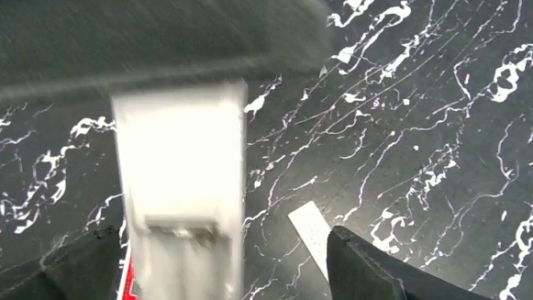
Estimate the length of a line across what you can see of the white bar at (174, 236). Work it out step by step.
True size ~ 2.9 cm
Opposite edges: (129, 236), (241, 236)
Size in the image = 241 - 129 = 112 px
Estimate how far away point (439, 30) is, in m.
0.412
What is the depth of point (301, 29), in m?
0.073
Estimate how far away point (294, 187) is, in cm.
40.4
